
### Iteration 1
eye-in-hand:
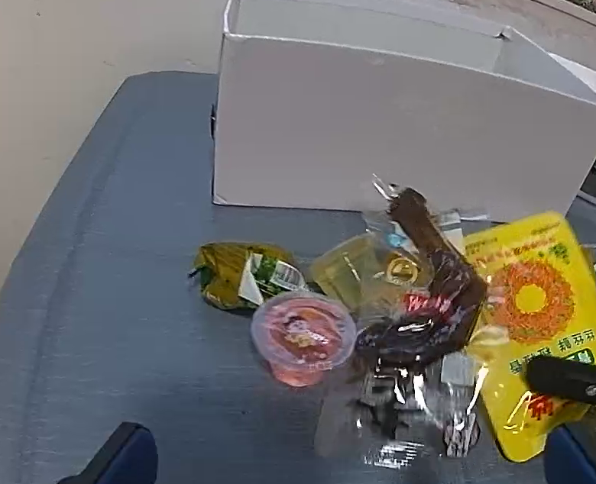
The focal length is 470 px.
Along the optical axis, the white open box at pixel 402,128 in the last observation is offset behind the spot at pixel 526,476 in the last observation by 100mm.

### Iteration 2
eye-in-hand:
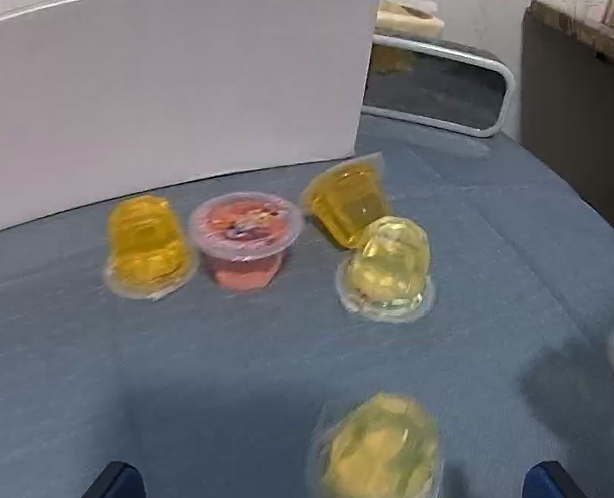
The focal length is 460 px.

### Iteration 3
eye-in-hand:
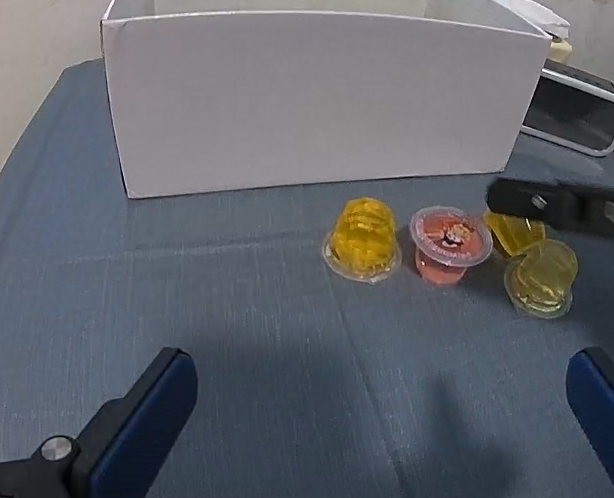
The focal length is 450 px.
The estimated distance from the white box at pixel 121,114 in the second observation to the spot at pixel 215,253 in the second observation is 106mm.
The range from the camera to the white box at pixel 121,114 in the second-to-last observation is 223mm.
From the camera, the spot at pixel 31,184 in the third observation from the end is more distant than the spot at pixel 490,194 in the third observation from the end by 317mm.
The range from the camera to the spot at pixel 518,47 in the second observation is 653mm.
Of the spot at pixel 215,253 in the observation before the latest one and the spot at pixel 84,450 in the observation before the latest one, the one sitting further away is the spot at pixel 215,253 in the observation before the latest one.
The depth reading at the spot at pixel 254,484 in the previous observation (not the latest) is 136mm.
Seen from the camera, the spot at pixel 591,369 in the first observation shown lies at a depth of 176mm.
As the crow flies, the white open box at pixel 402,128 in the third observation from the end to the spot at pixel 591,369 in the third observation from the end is 184mm.
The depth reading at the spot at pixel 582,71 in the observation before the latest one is 720mm.
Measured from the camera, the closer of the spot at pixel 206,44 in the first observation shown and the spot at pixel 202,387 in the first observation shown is the spot at pixel 202,387 in the first observation shown.
